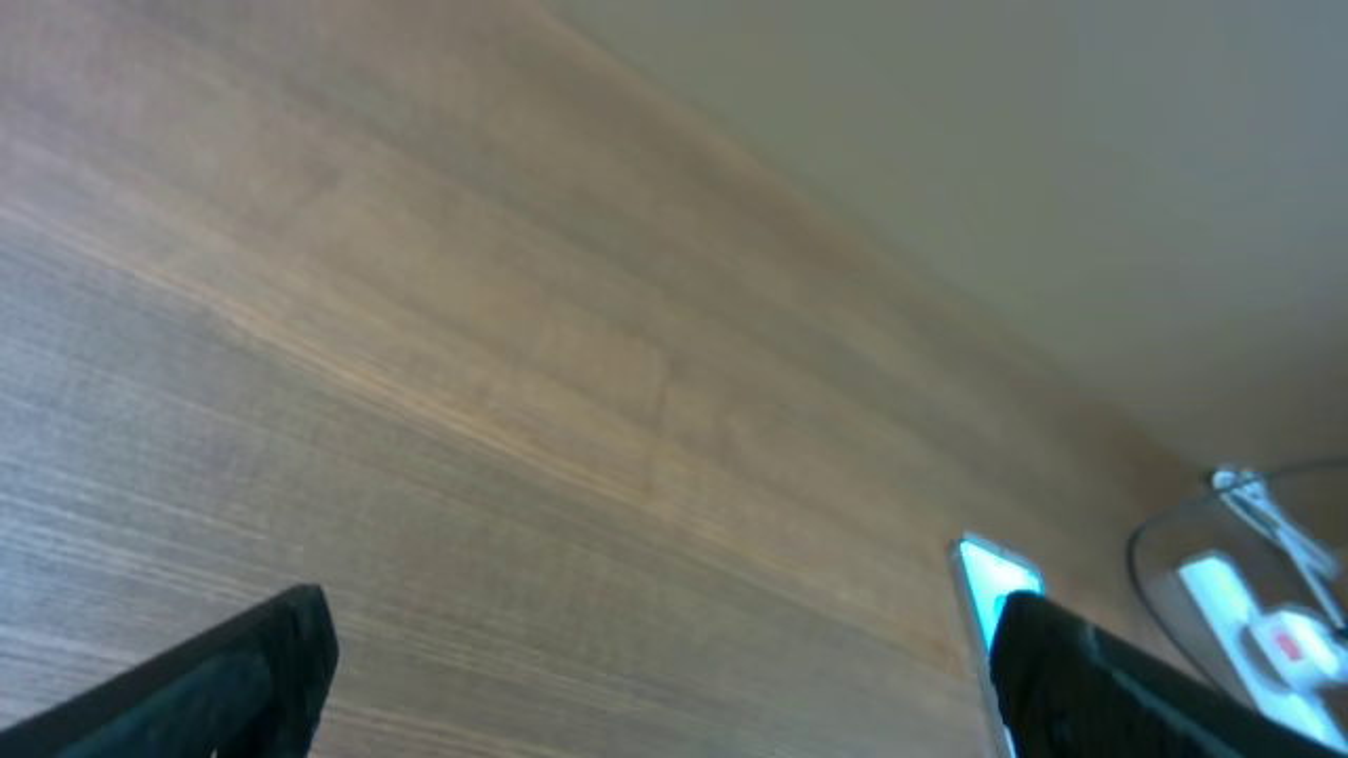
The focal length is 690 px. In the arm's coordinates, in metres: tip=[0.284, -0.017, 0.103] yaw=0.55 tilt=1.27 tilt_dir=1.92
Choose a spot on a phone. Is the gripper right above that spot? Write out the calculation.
Phone: at (995, 575)
Where the gripper would land: below the picture
Gap right in the picture ≈ 0.292 m
Gap up in the picture ≈ 0.142 m
Picture right, in the arm's axes = (cos(yaw), sin(yaw)) = (cos(0.55), sin(0.55)) = (0.853, 0.523)
Picture up, in the arm's axes = (-sin(yaw), cos(yaw)) = (-0.523, 0.853)
Move = gap right × picture right + gap up × picture up = 0.292 × (0.853, 0.523) + 0.142 × (-0.523, 0.853) = (0.175, 0.274) m
Target = tip + move = (0.284, -0.017) + (0.175, 0.274) = (0.459, 0.257) m
Distance to move = √(0.175² + 0.274²) = 0.325 m
Lined up (within 0.02 m)? 0.325 ≥ 0.02, so no
